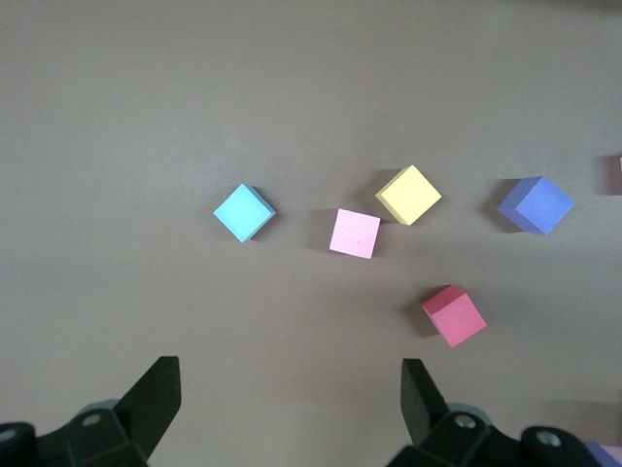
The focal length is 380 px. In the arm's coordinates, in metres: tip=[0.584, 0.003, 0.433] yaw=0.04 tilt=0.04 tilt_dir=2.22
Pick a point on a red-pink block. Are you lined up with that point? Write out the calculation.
Red-pink block: pixel (452, 311)
Where the gripper would land: (314, 261)
Offset right in the image ≈ 0.200 m
Offset up in the image ≈ -0.069 m
Image right, in the arm's axes = (cos(yaw), sin(yaw)) = (cos(0.04), sin(0.04)) = (0.999, 0.040)
Image up, in the arm's axes = (-sin(yaw), cos(yaw)) = (-0.040, 0.999)
Move = offset right * image right + offset up * image up = 0.200 * (0.999, 0.040) + (-0.069) * (-0.040, 0.999) = (0.203, -0.061) m
New position = tip + move = (0.584, 0.003) + (0.203, -0.061) = (0.787, -0.058) m
Distance to move = sqrt(0.203^2 + (-0.061)^2) = 0.212 m
Lined up (within 0.02 m)? 0.212 >= 0.02, so no
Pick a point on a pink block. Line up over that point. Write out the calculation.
Pink block: pixel (355, 233)
Where the gripper would land: (314, 261)
Offset right in the image ≈ 0.060 m
Offset up in the image ≈ 0.048 m
Image right, in the arm's axes = (cos(yaw), sin(yaw)) = (cos(0.04), sin(0.04)) = (0.999, 0.040)
Image up, in the arm's axes = (-sin(yaw), cos(yaw)) = (-0.040, 0.999)
Move = offset right * image right + offset up * image up = 0.060 * (0.999, 0.040) + 0.048 * (-0.040, 0.999) = (0.058, 0.050) m
New position = tip + move = (0.584, 0.003) + (0.058, 0.050) = (0.642, 0.053) m
Distance to move = sqrt(0.058^2 + 0.050^2) = 0.077 m
Lined up before the move (within 0.02 m)? 0.077 >= 0.02, so no
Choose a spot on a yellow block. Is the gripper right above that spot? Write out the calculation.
Yellow block: pixel (409, 195)
Where the gripper would land: (314, 261)
Offset right in the image ≈ 0.136 m
Offset up in the image ≈ 0.100 m
Image right, in the arm's axes = (cos(yaw), sin(yaw)) = (cos(0.04), sin(0.04)) = (0.999, 0.040)
Image up, in the arm's axes = (-sin(yaw), cos(yaw)) = (-0.040, 0.999)
Move = offset right * image right + offset up * image up = 0.136 * (0.999, 0.040) + 0.100 * (-0.040, 0.999) = (0.132, 0.105) m
New position = tip + move = (0.584, 0.003) + (0.132, 0.105) = (0.716, 0.108) m
Distance to move = sqrt(0.132^2 + 0.105^2) = 0.169 m
Lined up (within 0.02 m)? 0.169 >= 0.02, so no
